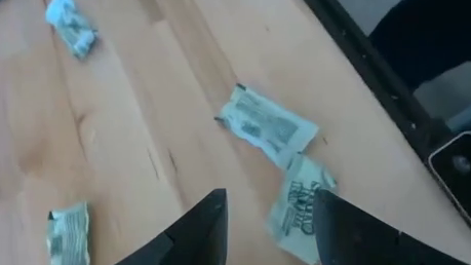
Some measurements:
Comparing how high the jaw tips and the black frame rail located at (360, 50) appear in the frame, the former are lower.
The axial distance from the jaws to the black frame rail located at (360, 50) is 135 millimeters.
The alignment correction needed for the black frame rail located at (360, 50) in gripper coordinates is 70 millimeters to the right and 39 millimeters up.
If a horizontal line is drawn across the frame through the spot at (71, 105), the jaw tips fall below it.
